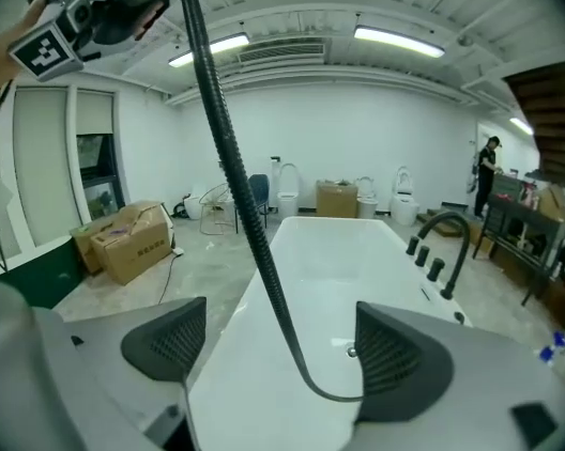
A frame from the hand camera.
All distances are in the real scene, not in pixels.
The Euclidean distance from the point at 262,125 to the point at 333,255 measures 9.0 ft.
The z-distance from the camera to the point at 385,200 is 9.3 ft.
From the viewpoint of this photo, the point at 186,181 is 10.9 ft away.
